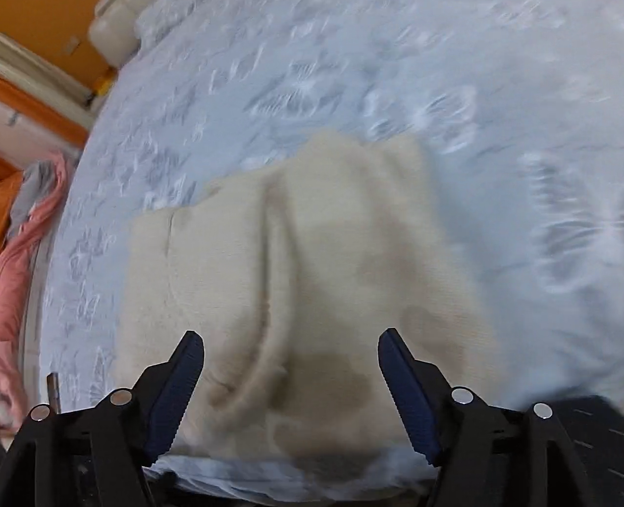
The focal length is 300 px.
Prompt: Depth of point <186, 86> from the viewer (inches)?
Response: I'd say 22.0in.

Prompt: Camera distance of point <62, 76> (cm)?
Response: Its depth is about 146.5cm.

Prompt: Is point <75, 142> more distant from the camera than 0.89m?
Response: yes

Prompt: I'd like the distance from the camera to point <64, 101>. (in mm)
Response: Roughly 1374mm from the viewpoint.

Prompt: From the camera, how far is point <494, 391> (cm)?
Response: Around 15.2cm.

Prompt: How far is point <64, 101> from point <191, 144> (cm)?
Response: Approximately 198.8cm.

